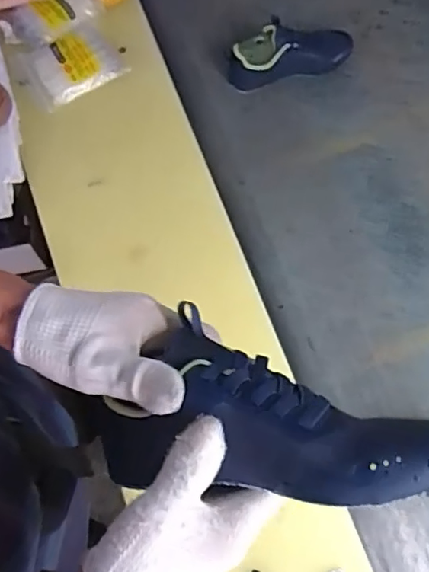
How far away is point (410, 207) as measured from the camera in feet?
2.98

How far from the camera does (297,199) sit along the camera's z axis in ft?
2.93

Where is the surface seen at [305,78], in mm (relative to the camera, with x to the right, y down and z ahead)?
(154, -344, 984)

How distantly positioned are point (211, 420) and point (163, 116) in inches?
29.70

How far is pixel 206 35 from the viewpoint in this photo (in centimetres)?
101.7

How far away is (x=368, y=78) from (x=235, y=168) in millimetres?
291

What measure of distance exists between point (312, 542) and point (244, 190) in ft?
1.77

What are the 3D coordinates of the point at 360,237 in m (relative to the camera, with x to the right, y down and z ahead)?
(0.228, -0.070, 0.874)

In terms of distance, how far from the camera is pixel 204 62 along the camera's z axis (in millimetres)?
1011

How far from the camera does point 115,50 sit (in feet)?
3.07

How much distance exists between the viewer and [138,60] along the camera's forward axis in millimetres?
944

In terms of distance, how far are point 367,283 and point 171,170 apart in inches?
14.71

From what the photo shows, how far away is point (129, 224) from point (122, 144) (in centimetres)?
13.1

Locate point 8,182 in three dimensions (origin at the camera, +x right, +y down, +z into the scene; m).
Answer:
(-0.310, -0.149, 0.838)

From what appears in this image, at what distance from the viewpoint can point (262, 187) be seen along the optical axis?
900 millimetres

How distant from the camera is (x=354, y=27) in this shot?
1041 mm

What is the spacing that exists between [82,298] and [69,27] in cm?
74.3

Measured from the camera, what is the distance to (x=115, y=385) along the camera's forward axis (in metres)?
0.31
